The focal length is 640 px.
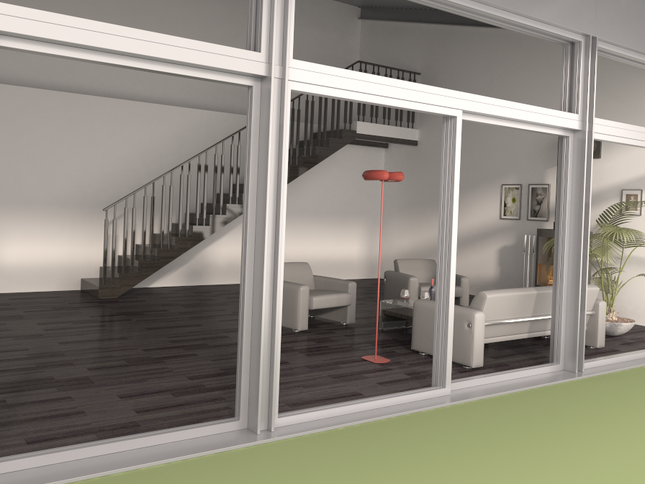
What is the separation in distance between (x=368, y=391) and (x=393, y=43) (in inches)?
373

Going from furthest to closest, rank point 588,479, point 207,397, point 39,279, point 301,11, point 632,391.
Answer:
point 301,11 > point 39,279 > point 632,391 > point 207,397 > point 588,479

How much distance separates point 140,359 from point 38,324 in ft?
6.68

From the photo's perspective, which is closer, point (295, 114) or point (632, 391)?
point (632, 391)

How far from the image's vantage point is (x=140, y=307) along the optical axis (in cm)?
849

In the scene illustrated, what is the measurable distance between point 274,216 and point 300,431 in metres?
1.36

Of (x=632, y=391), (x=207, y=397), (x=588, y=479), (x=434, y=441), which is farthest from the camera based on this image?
(x=632, y=391)

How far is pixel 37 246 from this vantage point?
31.2ft

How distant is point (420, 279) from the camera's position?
9297 millimetres

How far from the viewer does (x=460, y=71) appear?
37.3 ft

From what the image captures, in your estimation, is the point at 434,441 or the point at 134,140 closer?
the point at 434,441

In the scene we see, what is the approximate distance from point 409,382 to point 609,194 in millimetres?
5285

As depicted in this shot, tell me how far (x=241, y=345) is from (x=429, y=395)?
163 cm

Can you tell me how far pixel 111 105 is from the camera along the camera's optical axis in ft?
32.6

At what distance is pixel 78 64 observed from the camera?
10.6m

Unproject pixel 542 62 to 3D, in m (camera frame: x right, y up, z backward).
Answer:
(3.47, 2.84, -9.92)

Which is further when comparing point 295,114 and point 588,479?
point 295,114

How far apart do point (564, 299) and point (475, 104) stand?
2120mm

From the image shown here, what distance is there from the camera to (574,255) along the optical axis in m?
5.81

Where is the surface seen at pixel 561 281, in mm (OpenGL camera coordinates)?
(2193, -359, -5866)

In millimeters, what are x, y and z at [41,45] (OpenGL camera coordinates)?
(-1441, 1006, -3238)

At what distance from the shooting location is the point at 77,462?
11.4 ft

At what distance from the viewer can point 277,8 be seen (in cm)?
390
